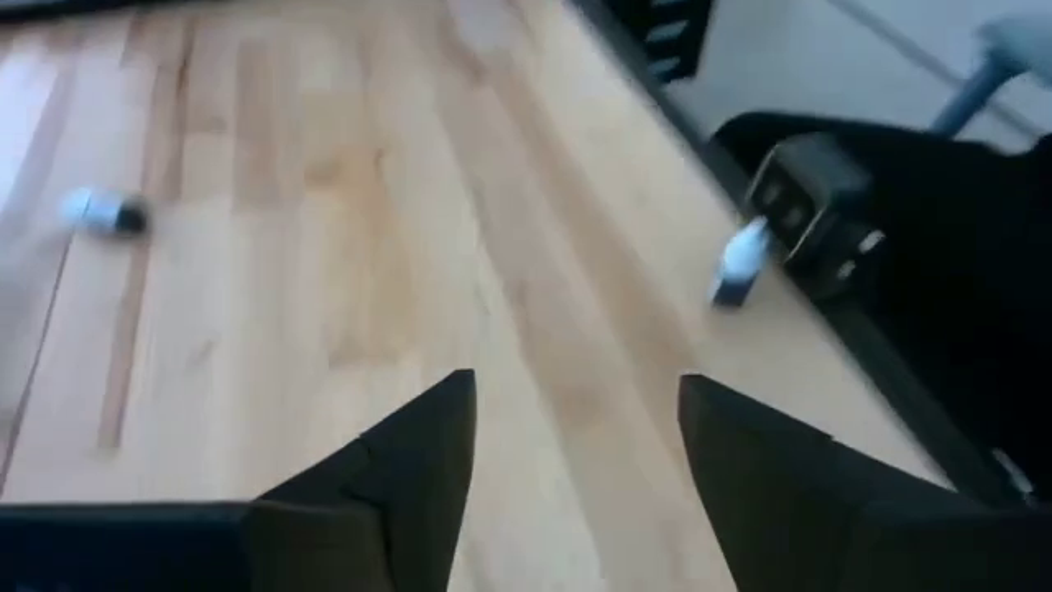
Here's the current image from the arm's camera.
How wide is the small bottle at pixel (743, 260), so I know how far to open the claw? 1.8 centimetres
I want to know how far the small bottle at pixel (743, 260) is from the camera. 23.7 centimetres
